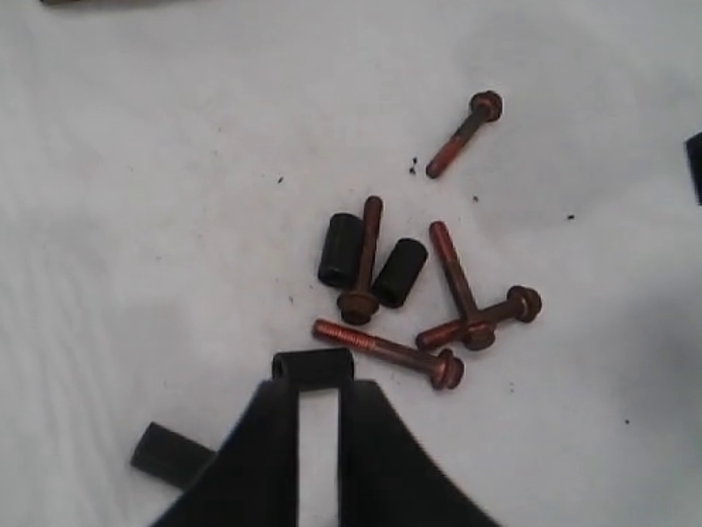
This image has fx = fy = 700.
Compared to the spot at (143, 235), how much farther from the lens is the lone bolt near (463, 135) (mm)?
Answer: 93
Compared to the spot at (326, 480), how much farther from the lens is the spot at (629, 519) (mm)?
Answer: 51
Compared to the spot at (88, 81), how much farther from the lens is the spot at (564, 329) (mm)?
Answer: 51
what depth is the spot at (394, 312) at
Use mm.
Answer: 348
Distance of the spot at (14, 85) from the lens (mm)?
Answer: 316
